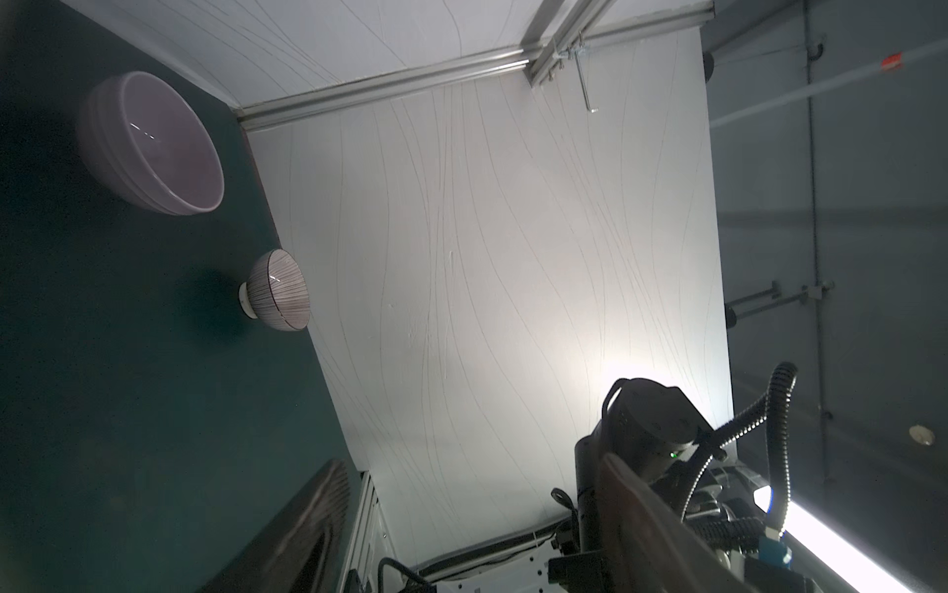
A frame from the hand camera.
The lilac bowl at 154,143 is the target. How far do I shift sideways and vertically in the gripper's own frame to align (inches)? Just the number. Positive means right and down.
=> [-11.8, -2.3]
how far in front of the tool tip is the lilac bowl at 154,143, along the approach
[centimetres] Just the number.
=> 27.8
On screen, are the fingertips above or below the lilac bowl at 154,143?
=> below
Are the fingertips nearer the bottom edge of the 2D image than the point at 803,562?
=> no
